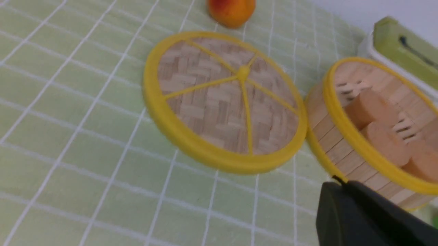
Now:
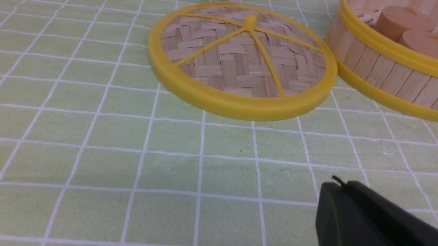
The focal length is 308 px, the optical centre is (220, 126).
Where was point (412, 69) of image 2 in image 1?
[364, 160]
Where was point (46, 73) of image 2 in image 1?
[39, 71]
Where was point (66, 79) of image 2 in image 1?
[59, 82]
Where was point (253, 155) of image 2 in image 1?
[207, 207]
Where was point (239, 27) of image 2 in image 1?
[232, 74]
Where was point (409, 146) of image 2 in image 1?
hidden
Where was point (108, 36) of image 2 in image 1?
[109, 41]
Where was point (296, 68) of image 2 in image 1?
[270, 128]
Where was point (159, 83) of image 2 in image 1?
[144, 108]
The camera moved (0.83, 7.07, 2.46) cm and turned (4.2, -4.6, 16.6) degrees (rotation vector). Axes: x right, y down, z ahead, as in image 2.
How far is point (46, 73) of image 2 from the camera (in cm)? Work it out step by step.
In image 1: (39, 71)
Lens distortion: small
Without the rotation = (39, 71) rotated by (-4.2, 4.6, -16.6) degrees = (67, 143)
Parallax in y = 143 - 73 = 70 px
Pixels from centre = 143 - 126 = 17 px
Depth = (focal length × move down - pixels from centre × move ahead) / parallax = (308 × 7.07 - 17 × 2.46) / 70 = (2177.56 - 41.82) / 70 = 2135.74 / 70 = 30.5 cm
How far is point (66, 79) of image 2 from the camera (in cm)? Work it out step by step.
In image 1: (59, 82)
Lens distortion: small
Without the rotation = (59, 82) rotated by (-4.2, 4.6, -16.6) degrees = (87, 148)
Parallax in y = 148 - 79 = 69 px
Pixels from centre = 148 - 126 = 22 px
Depth = (focal length × move down - pixels from centre × move ahead) / parallax = (308 × 7.07 - 22 × 2.46) / 69 = (2177.56 - 54.12) / 69 = 2123.44 / 69 = 30.8 cm
